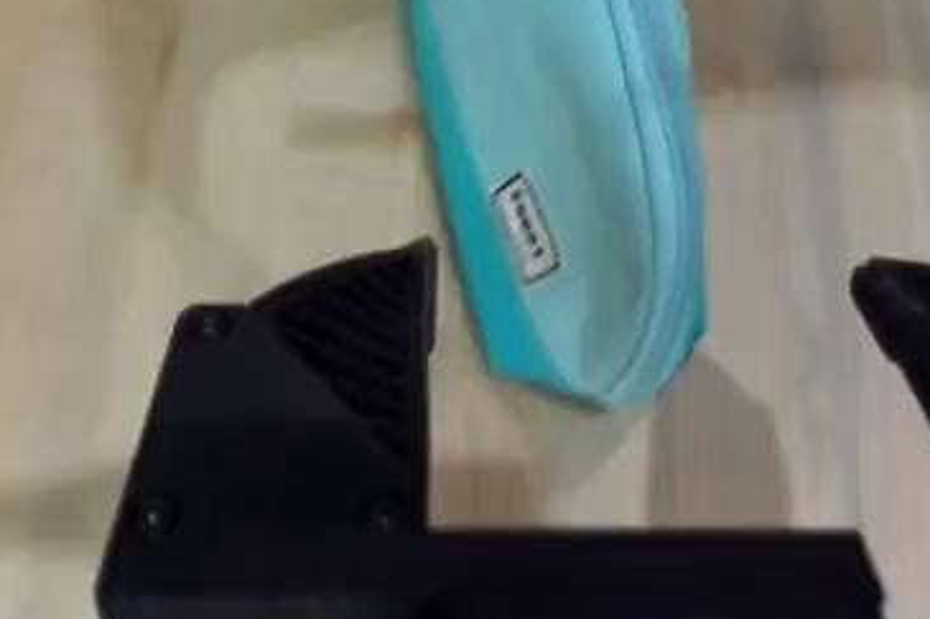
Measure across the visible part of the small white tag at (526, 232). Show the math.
Actual size ≈ 3.0 cm
Edges: (507, 183), (544, 275)
Size in pixels = √((544 - 507)² + (275 - 183)²) = 99 px
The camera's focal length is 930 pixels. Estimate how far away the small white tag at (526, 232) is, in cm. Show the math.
Distance = focal length · actual size / size in pixels = 930 · 3.0 / 99 = 28.2 cm
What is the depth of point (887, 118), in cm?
36.1
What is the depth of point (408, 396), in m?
0.155
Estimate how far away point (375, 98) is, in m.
0.334
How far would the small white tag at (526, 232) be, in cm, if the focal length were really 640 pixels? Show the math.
Distance = focal length · actual size / size in pixels = 640 · 3.0 / 99 = 19.4 cm
